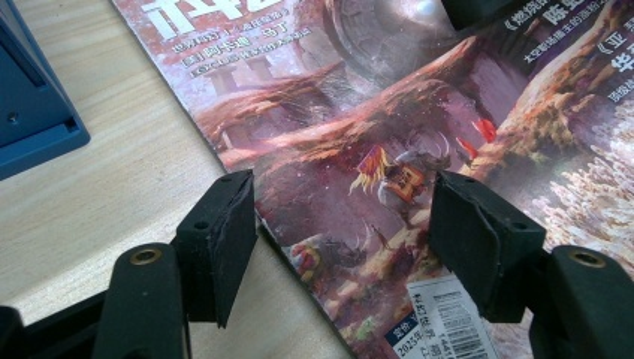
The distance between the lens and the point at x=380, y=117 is 122 mm.
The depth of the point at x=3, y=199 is 105 mm.
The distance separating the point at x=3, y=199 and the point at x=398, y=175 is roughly 129 mm.
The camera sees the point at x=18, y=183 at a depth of 109 mm.
